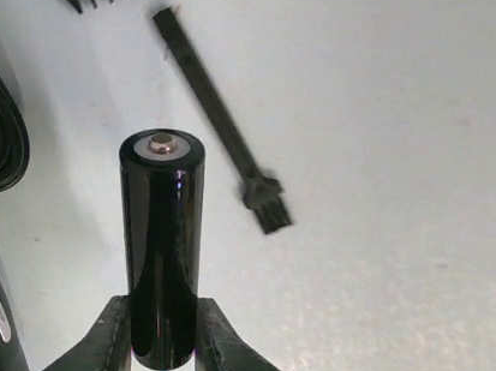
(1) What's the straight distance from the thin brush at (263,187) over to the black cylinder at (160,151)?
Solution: 0.070 meters
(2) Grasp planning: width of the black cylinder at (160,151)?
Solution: 0.017 meters
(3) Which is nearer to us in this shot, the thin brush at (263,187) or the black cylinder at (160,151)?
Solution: The black cylinder
